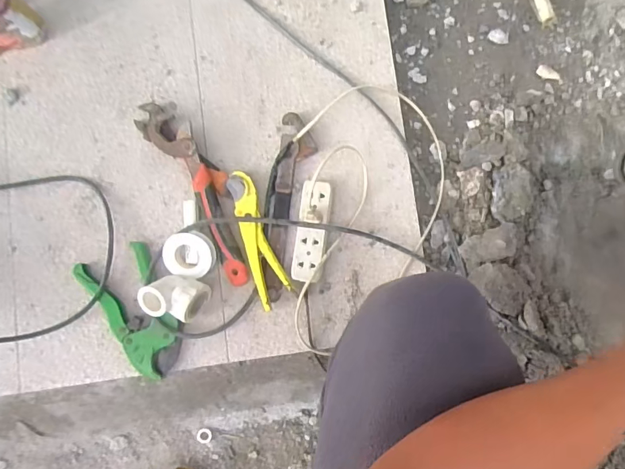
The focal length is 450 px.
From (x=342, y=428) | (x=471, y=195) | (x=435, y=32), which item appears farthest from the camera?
(x=435, y=32)

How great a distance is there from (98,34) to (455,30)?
1.784 feet

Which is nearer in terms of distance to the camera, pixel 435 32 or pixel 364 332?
pixel 364 332

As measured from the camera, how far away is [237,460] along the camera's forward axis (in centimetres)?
66.0

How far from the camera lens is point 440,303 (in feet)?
1.148

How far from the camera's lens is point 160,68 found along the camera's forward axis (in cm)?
73.3

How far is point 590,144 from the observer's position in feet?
2.162

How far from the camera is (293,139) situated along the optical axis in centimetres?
66.4

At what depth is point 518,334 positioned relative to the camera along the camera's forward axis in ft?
1.882

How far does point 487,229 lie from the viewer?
61.9cm

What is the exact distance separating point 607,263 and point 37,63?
0.934m

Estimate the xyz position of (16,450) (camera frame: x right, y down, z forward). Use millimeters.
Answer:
(-431, 325, 715)

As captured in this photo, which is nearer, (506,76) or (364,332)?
(364,332)

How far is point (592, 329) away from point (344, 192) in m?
0.436

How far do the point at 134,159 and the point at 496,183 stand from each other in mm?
534

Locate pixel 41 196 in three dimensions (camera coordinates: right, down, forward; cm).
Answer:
(-38.5, -5.2, 72.2)

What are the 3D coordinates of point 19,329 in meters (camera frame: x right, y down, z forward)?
(-0.415, 0.141, 0.709)

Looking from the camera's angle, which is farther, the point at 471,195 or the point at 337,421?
the point at 471,195

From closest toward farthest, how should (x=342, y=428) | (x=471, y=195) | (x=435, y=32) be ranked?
1. (x=342, y=428)
2. (x=471, y=195)
3. (x=435, y=32)

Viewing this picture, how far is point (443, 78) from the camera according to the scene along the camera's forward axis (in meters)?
0.703

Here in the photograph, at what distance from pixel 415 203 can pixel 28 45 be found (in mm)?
612

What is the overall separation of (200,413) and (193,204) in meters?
0.306

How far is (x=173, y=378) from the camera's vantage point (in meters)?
0.664
